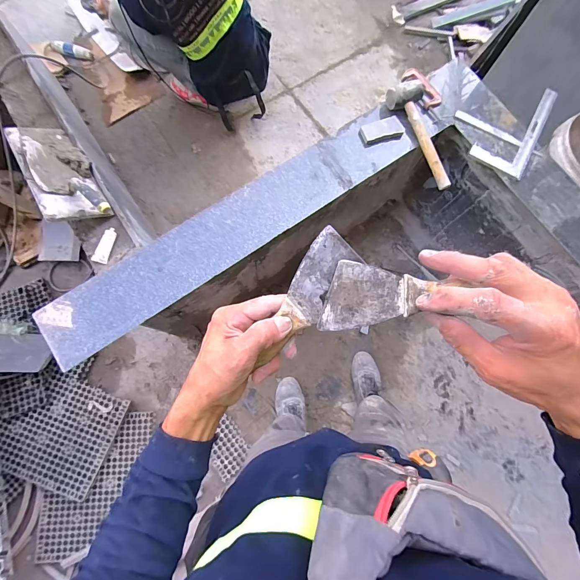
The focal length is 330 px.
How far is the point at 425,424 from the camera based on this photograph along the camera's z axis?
1.416 metres

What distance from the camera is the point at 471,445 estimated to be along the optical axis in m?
1.405

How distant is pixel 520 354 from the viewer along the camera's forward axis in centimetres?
24.5

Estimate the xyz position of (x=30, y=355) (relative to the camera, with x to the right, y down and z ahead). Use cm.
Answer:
(-98.3, 24.8, 123.4)

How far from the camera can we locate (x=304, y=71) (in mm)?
1646

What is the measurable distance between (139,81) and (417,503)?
198.0 cm

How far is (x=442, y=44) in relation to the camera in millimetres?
1715

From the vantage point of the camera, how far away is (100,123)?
154.1 cm

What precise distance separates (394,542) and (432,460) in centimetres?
44.2

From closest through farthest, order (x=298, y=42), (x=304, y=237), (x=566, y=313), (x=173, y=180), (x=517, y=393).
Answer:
(x=566, y=313) < (x=517, y=393) < (x=304, y=237) < (x=173, y=180) < (x=298, y=42)

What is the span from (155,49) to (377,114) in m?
0.904

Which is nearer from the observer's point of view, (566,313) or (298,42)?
(566,313)

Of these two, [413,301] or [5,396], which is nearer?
[413,301]

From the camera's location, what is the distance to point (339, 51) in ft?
5.530

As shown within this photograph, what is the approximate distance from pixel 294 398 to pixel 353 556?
1188 millimetres

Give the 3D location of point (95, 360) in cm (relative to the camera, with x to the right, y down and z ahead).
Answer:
(-87.5, 31.7, 146.2)

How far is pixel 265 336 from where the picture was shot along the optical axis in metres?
0.286

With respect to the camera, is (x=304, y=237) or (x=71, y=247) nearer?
(x=304, y=237)

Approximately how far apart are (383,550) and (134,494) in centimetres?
23.4

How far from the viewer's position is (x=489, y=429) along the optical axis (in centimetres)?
142.0

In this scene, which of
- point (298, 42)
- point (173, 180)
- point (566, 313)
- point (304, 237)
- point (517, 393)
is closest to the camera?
point (566, 313)

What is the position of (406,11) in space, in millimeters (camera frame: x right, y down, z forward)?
(650, -1552, 1814)

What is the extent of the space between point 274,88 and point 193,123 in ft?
1.451
